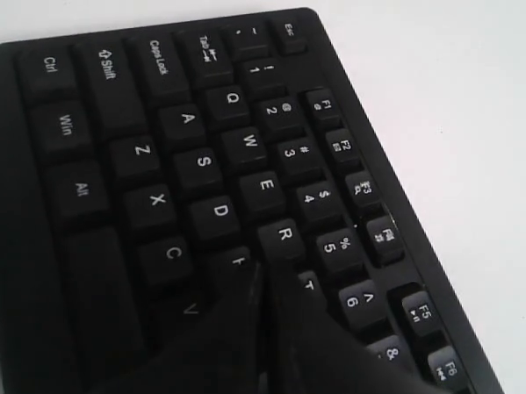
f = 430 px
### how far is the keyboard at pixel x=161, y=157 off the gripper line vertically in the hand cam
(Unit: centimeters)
Relative to where the jaws point in the wrist view, the keyboard is 3.2 cm up.

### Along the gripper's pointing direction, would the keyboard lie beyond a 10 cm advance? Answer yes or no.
No

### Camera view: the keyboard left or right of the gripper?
Aligning the TCP with the keyboard requires a shift to the left.

